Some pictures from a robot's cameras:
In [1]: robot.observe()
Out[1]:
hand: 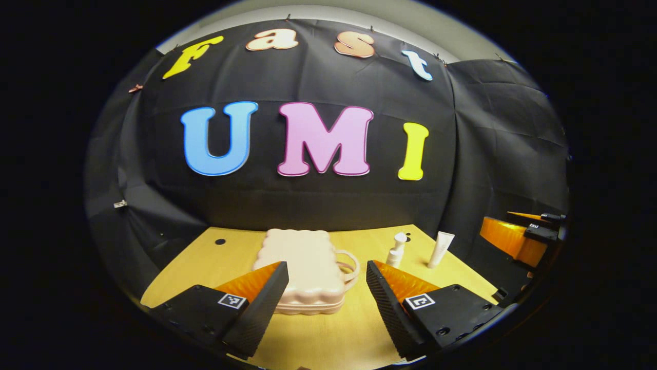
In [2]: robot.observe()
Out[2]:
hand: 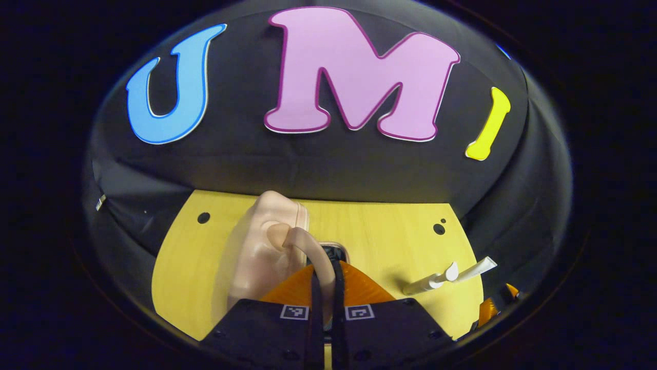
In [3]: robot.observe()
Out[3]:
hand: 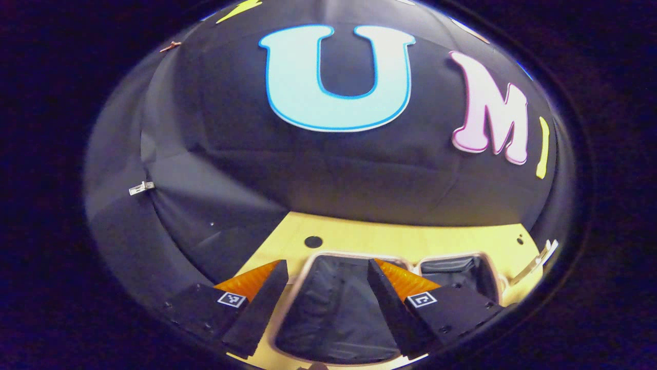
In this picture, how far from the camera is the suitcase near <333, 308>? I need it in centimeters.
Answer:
22.2 centimetres
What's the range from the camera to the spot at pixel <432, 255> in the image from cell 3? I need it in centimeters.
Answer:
38.3 centimetres
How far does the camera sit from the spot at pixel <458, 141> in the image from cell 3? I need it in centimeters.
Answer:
25.5 centimetres
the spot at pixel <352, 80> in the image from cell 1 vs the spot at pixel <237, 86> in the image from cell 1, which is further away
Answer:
The spot at pixel <352, 80> in the image from cell 1
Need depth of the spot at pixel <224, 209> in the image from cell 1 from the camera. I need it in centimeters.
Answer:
62.4 centimetres
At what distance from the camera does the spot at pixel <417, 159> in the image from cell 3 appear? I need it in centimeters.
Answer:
31.2 centimetres
